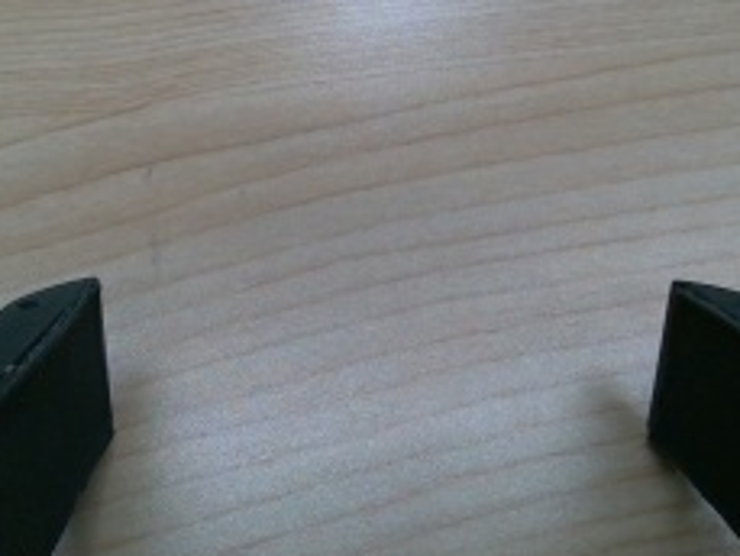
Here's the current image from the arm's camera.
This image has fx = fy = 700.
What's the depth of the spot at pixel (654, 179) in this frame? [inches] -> about 5.0 inches
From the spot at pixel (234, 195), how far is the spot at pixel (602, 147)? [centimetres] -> about 6.7 centimetres
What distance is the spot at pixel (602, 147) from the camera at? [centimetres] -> about 13.0 centimetres
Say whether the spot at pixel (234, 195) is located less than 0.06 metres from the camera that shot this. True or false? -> false
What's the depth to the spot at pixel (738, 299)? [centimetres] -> about 8.2 centimetres
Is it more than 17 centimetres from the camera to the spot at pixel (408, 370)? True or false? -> false
